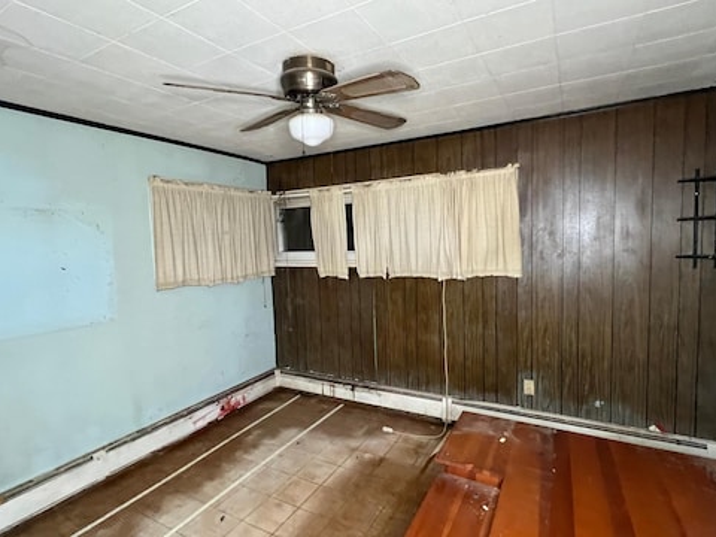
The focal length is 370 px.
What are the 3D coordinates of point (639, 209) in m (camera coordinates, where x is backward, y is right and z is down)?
(-2.55, 1.99, -0.42)

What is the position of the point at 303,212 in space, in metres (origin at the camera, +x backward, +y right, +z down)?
(-4.14, -0.60, -0.62)

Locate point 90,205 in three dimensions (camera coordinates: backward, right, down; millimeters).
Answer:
(-2704, -1917, -454)

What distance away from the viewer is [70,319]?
260cm

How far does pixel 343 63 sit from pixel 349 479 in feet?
8.65

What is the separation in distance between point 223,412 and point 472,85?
348 centimetres

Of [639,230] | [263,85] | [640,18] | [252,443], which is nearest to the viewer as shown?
[640,18]

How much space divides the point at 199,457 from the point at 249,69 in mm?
2816

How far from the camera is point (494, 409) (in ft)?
10.3

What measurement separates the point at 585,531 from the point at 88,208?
3.51 m

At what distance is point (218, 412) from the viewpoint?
356 centimetres

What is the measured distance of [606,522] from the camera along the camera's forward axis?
164 centimetres

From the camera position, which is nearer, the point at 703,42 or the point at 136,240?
the point at 703,42

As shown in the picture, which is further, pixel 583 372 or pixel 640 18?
pixel 583 372

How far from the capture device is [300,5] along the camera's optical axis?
140 cm

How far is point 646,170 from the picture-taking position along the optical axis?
251 centimetres

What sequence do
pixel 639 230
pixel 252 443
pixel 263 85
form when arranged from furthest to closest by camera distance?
pixel 252 443 > pixel 639 230 > pixel 263 85

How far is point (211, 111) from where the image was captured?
2.52 metres

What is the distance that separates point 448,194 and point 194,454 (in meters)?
2.99

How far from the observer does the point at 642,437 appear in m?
2.62

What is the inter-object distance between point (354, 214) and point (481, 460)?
7.62ft

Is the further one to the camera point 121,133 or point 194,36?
point 121,133

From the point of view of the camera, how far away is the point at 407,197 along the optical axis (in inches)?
131
